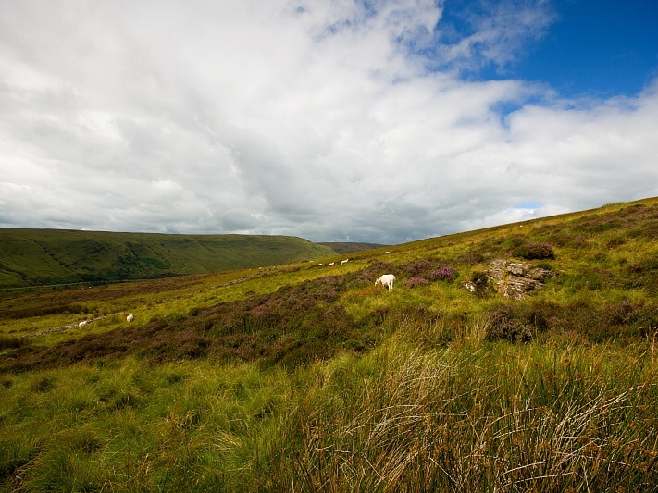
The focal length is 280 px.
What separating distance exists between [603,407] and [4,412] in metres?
12.2

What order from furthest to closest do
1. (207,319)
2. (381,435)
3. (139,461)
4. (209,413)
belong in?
(207,319)
(209,413)
(139,461)
(381,435)

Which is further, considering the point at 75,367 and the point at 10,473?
the point at 75,367

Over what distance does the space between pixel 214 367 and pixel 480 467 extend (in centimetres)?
820

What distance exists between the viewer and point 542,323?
8.27m

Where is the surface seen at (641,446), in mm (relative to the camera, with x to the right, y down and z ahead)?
(2423, 1559, 2178)

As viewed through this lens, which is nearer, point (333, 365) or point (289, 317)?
point (333, 365)

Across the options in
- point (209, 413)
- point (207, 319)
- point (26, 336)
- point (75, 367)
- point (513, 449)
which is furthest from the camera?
point (26, 336)

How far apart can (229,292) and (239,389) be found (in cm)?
2653

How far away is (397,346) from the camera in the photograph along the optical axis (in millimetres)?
5963

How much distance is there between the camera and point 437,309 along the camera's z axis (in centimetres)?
1120

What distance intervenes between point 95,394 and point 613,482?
33.8ft

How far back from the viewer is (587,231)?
16.2 metres

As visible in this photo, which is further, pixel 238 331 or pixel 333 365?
pixel 238 331

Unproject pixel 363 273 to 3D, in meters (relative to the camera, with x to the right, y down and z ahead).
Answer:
(2.47, 2.04, 20.26)

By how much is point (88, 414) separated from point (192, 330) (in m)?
8.11

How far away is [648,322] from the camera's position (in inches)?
261

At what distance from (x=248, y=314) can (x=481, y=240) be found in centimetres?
1902

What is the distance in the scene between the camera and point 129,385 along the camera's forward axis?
26.1 feet

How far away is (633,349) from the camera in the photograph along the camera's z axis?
5.30 m

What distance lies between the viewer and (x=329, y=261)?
6302cm

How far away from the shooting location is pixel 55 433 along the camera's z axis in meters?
5.09

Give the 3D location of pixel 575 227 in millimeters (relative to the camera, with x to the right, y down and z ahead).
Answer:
(15543, -1153, 17765)
